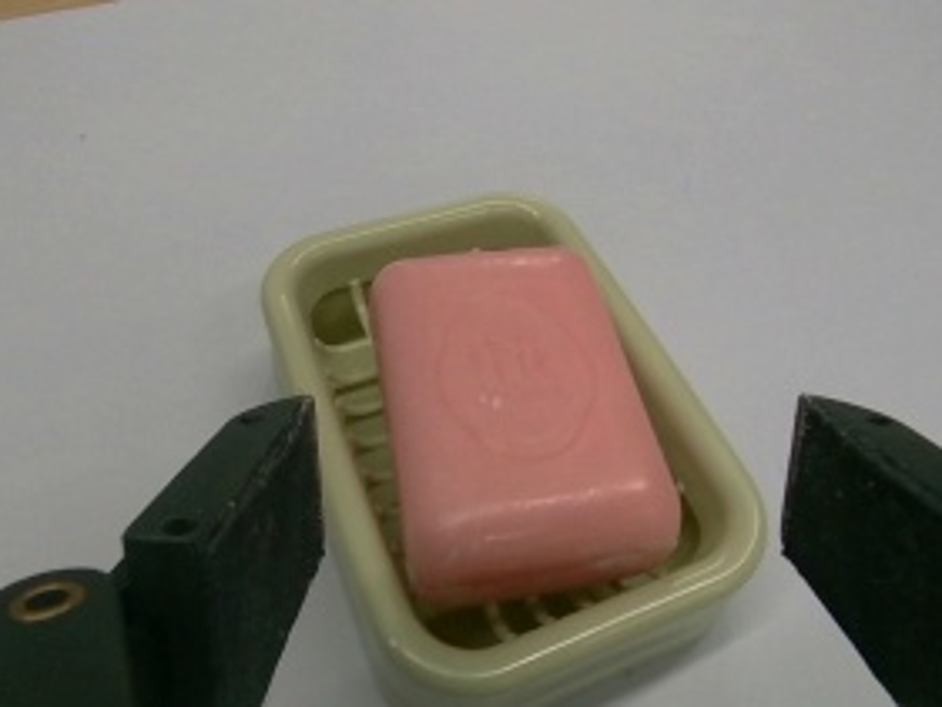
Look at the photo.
Width-wise, the pink soap bar comes in at 2 inches.
The true length of the pink soap bar, not its pixel size, is 3 inches.
The depth of the pink soap bar is 6 inches.
The dish appears at a camera distance of 5 inches.
